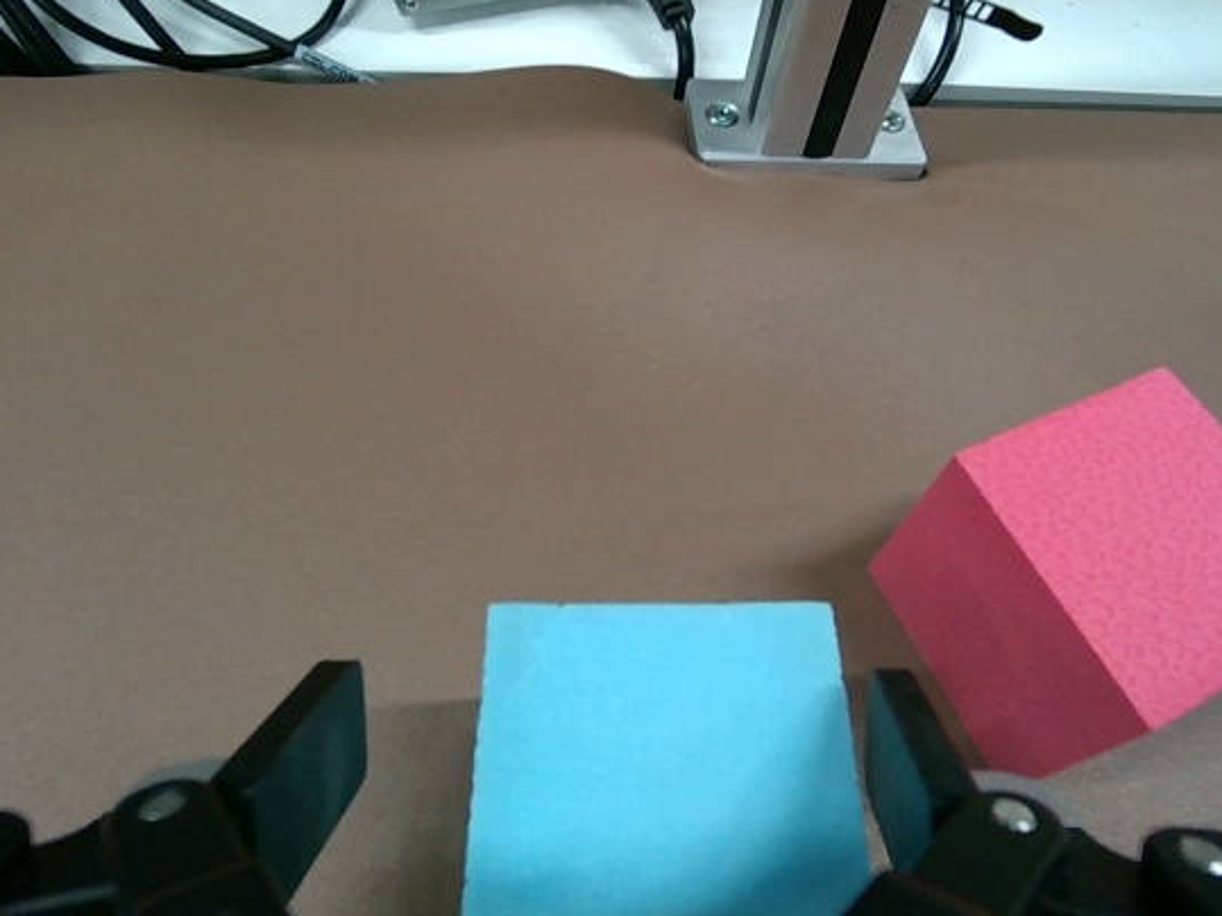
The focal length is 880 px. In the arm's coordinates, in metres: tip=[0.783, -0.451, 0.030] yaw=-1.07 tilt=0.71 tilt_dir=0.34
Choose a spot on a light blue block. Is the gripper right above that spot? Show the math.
Light blue block: at (667, 758)
Spot straight below the gripper: (616, 713)
Error right in the image ≈ 0.007 m
Error up in the image ≈ -0.013 m
Image right, in the arm's axes = (cos(yaw), sin(yaw)) = (cos(-1.07), sin(-1.07)) = (0.480, -0.877)
Image up, in the arm's axes = (-sin(yaw), cos(yaw)) = (0.877, 0.480)
Move = error right × image right + error up × image up = 0.007 × (0.480, -0.877) + (-0.013) × (0.877, 0.480) = (-0.008, -0.012) m
Target = tip + move = (0.783, -0.451) + (-0.008, -0.012) = (0.775, -0.463) m
Distance to move = √((-0.008)² + (-0.012)²) = 0.014 m
Lined up (within 0.02 m)? 0.014 < 0.02, so yes
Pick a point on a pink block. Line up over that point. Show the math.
Pink block: at (1100, 565)
Spot straight below the gripper: (616, 713)
Error right in the image ≈ 0.090 m
Error up in the image ≈ 0.021 m
Image right, in the arm's axes = (cos(yaw), sin(yaw)) = (cos(-1.07), sin(-1.07)) = (0.480, -0.877)
Image up, in the arm's axes = (-sin(yaw), cos(yaw)) = (0.877, 0.480)
Move = error right × image right + error up × image up = 0.090 × (0.480, -0.877) + 0.021 × (0.877, 0.480) = (0.062, -0.069) m
Target = tip + move = (0.783, -0.451) + (0.062, -0.069) = (0.845, -0.520) m
Distance to move = √(0.062² + (-0.069)²) = 0.093 m
Lined up to begin with (within 0.02 m)? 0.093 ≥ 0.02, so no
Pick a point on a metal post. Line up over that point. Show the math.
Metal post: at (817, 105)
Spot straight below the gripper: (616, 713)
Error right in the image ≈ 0.060 m
Error up in the image ≈ 0.185 m
Image right, in the arm's axes = (cos(yaw), sin(yaw)) = (cos(-1.07), sin(-1.07)) = (0.480, -0.877)
Image up, in the arm's axes = (-sin(yaw), cos(yaw)) = (0.877, 0.480)
Move = error right × image right + error up × image up = 0.060 × (0.480, -0.877) + 0.185 × (0.877, 0.480) = (0.191, 0.036) m
Target = tip + move = (0.783, -0.451) + (0.191, 0.036) = (0.974, -0.415) m
Distance to move = √(0.191² + 0.036²) = 0.194 m
Lined up to begin with (within 0.02 m)? 0.194 ≥ 0.02, so no
